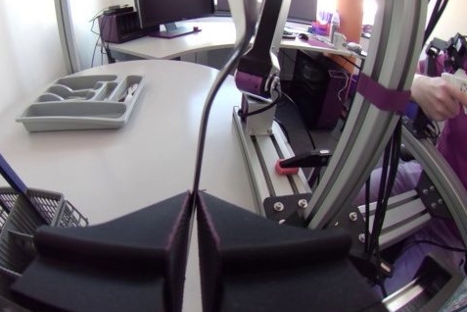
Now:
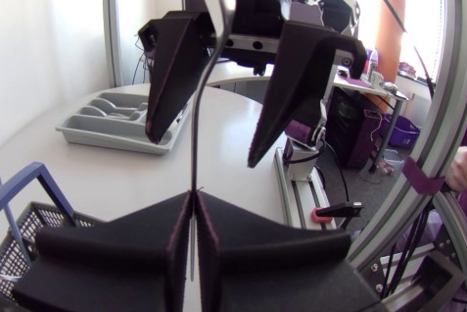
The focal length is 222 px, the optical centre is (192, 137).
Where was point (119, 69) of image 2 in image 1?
[76, 56]
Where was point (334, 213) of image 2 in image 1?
[300, 163]
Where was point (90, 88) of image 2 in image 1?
[49, 79]
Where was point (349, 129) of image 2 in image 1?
[315, 90]
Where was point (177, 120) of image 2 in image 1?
[132, 93]
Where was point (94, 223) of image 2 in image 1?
[51, 198]
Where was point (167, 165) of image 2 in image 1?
[126, 136]
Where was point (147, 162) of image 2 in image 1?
[107, 137]
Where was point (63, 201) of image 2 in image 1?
[14, 178]
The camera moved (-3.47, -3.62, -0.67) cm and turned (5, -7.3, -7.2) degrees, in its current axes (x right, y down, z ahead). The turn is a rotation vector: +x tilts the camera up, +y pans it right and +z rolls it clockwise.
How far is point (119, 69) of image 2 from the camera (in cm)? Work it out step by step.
Same point in image 1: (76, 56)
Lens distortion: too large to triangulate
Depth by eye ≈ 99.1 cm
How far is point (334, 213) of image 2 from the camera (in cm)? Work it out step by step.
Same point in image 1: (300, 163)
Lens distortion: too large to triangulate
Depth by eye ≈ 31.2 cm
